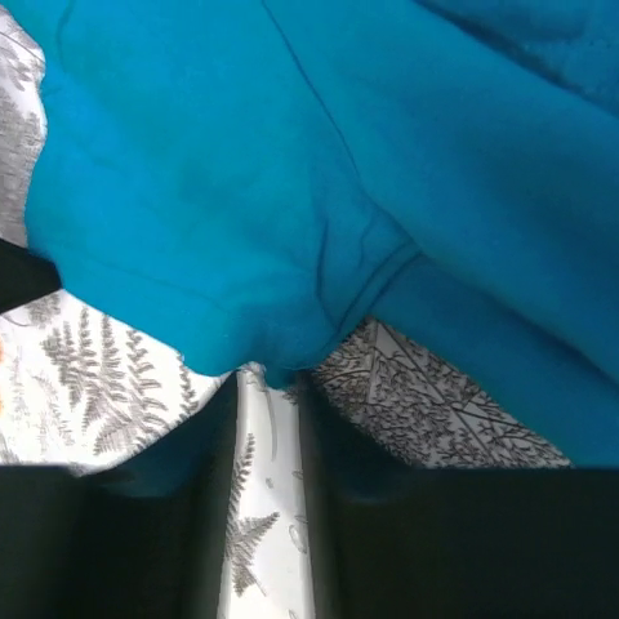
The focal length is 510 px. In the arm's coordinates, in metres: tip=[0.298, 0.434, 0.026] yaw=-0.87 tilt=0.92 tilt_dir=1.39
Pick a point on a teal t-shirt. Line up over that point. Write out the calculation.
Teal t-shirt: at (311, 168)
Where the gripper would land: (276, 377)
Offset right in the image ≈ 0.022 m
Offset up in the image ≈ 0.059 m
Image right, in the arm's axes = (cos(yaw), sin(yaw)) = (cos(-0.87), sin(-0.87)) = (0.645, -0.764)
Image up, in the arm's axes = (-sin(yaw), cos(yaw)) = (0.764, 0.645)
Move = offset right * image right + offset up * image up = 0.022 * (0.645, -0.764) + 0.059 * (0.764, 0.645) = (0.059, 0.021) m
Goal = tip + move = (0.298, 0.434) + (0.059, 0.021) = (0.357, 0.455) m
Length of the move = sqrt(0.059^2 + 0.021^2) = 0.063 m
Lined up before moving (within 0.02 m)? 0.063 >= 0.02, so no
